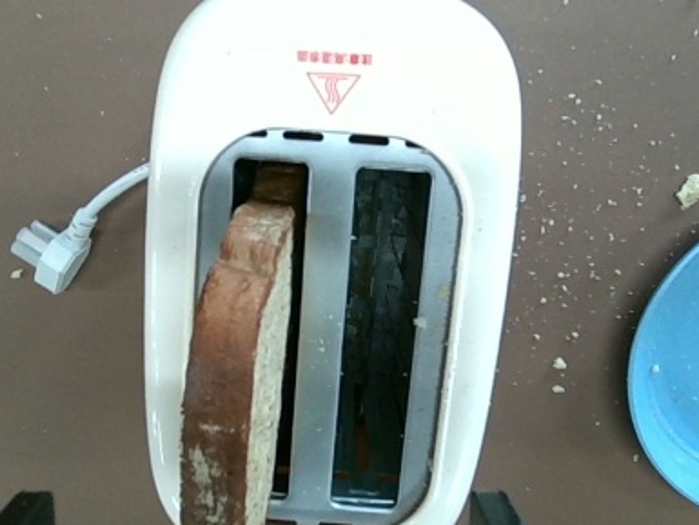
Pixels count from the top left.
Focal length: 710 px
Please determine whether the toaster at x=478, y=158 is closer to the camera than pixel x=681, y=229. Answer in JSON. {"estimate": true}
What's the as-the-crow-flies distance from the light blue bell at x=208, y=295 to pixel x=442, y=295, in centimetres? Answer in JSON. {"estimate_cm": null}
Point to the slice. Answer in JSON. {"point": [236, 398]}
